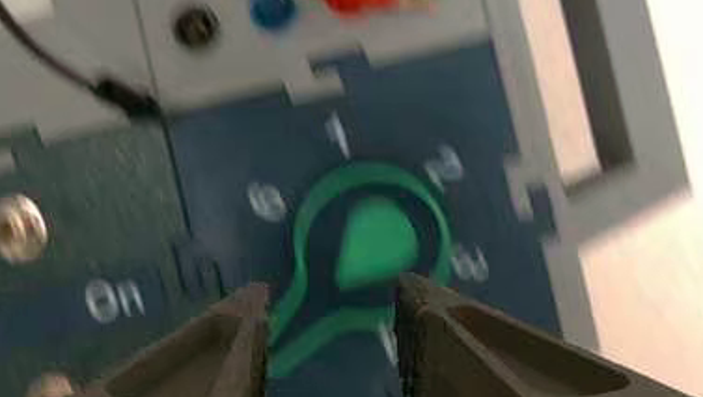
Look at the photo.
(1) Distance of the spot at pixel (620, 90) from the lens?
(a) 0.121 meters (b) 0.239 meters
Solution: b
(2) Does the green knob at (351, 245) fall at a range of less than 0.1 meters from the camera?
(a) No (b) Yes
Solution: a
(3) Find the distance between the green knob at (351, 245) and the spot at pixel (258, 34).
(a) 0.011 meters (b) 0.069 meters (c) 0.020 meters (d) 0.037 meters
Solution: b
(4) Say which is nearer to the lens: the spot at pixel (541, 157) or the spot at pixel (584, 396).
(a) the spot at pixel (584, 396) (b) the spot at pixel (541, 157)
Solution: a
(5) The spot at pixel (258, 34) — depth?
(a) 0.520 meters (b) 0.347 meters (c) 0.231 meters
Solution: c
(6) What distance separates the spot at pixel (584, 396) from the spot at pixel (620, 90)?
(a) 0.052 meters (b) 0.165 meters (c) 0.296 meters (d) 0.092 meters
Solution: b
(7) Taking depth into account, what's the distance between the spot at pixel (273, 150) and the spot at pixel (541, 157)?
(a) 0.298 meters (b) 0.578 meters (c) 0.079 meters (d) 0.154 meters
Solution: c
